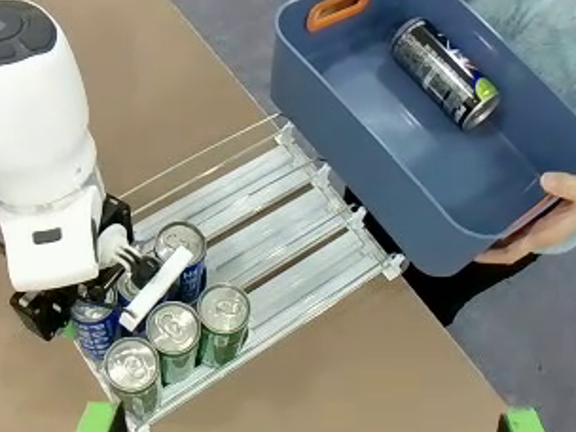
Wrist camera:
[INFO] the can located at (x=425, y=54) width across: 5.4 cm
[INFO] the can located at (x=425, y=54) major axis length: 13.0 cm
